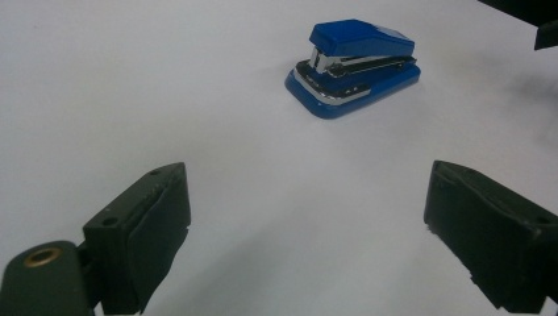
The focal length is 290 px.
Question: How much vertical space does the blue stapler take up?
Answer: ~56 mm

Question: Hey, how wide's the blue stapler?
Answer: ~70 mm

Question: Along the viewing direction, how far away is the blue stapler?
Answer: ~229 mm

